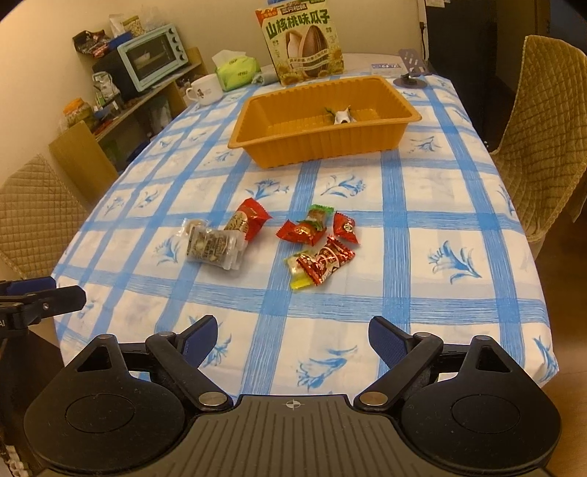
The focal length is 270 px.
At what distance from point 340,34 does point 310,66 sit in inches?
28.03

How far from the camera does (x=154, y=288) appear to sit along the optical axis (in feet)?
1.047

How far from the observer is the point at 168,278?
32.3 centimetres

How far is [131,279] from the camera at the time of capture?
1.116 ft

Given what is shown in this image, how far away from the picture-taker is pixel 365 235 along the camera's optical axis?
0.968ft

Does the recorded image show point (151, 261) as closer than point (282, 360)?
No

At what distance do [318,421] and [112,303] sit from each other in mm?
376

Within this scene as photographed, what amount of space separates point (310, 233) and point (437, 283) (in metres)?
0.142

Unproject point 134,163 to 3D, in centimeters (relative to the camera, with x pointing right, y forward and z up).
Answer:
(-41.1, 60.1, 23.6)

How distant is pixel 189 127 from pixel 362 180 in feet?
1.702

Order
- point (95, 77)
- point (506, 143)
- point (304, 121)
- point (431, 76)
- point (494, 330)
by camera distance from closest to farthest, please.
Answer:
1. point (494, 330)
2. point (304, 121)
3. point (431, 76)
4. point (506, 143)
5. point (95, 77)

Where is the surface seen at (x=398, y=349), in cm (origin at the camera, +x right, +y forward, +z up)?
(4.2, 9.8, -3.8)

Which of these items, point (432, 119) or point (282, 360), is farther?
point (432, 119)

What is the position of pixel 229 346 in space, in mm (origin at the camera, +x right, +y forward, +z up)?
(-62, 251, -89)

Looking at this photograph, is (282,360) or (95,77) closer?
(282,360)

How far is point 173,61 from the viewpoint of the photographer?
3.834 ft

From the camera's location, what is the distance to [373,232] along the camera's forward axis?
0.295 m

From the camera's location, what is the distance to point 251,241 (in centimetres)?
32.7

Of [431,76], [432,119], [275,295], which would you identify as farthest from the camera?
[431,76]

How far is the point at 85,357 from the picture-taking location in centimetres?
6.4

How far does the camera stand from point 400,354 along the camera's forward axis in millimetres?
95

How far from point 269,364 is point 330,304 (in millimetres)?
80

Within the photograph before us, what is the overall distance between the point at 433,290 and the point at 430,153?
0.234 meters
